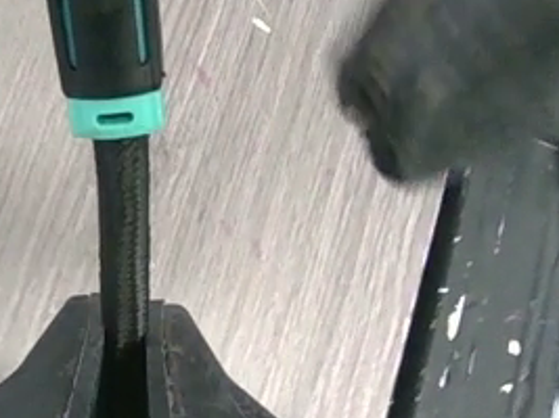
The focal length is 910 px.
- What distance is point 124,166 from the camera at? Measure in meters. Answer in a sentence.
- The range from the camera to point 124,166 is 0.106 meters.
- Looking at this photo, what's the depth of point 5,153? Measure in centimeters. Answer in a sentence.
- The estimated depth of point 5,153 from the camera is 32.5 centimeters.
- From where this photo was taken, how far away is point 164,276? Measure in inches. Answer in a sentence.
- The z-distance from the camera to point 164,276 is 13.4 inches.
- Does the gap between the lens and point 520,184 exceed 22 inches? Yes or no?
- No.
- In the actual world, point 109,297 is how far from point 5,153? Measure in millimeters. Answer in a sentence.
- The 3D distance between point 109,297 and point 5,153 comes to 223 millimeters.
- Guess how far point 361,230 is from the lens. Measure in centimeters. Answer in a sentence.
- From where the picture was taken, point 361,230 is about 37.6 centimeters away.
